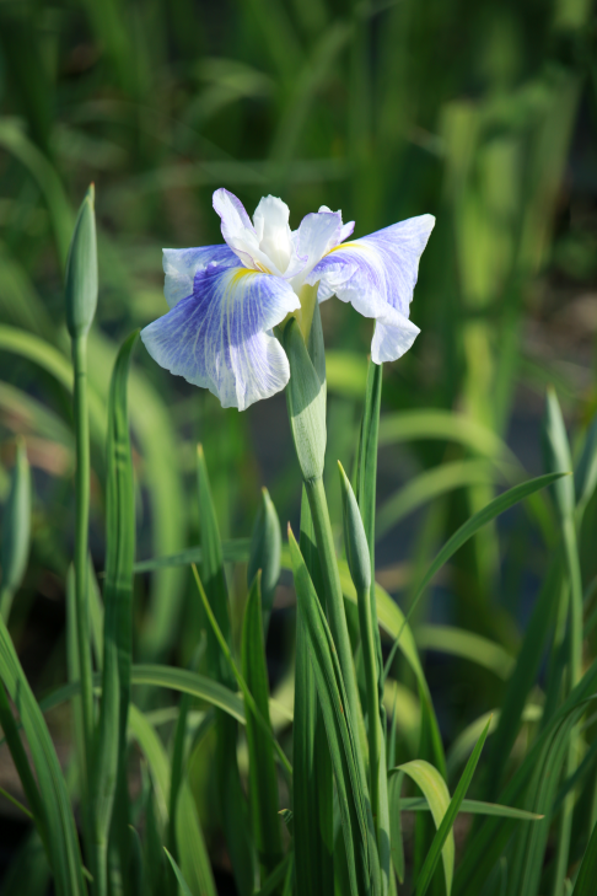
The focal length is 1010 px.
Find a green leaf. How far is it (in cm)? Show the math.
Position in the image: (114, 605)
Edge pixels: (103, 870), (133, 336)
Apparent span = √((133 − 103)² + (870 − 336)²) = 535 px
Real span ≈ 26.3 cm
Depth = focal length × real span ÷ apparent span = 1010 × 26.3 ÷ 535 = 49.7 cm
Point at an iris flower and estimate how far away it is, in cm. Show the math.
Position in the image: (277, 290)
Edge pixels: (141, 337), (424, 246)
Apparent span = √((424 − 141)² + (337 − 246)²) = 297 px
Real span ≈ 11.5 cm
Depth = focal length × real span ÷ apparent span = 1010 × 11.5 ÷ 297 = 39.1 cm
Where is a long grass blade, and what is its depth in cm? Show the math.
Position in the image: (259, 740)
Edge pixels: (254, 578), (267, 875)
Apparent span = √((267 − 254)² + (875 − 578)²) = 297 px
Real span ≈ 14.9 cm
Depth = focal length × real span ÷ apparent span = 1010 × 14.9 ÷ 297 = 50.7 cm
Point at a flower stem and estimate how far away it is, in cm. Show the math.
Position in the image: (84, 552)
Edge pixels: (80, 338), (84, 814)
Apparent span = √((84 − 80)² + (814 − 338)²) = 476 px
Real span ≈ 21.9 cm
Depth = focal length × real span ÷ apparent span = 1010 × 21.9 ÷ 476 = 46.5 cm
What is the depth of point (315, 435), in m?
0.39
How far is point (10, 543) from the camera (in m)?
0.54
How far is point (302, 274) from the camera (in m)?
0.40
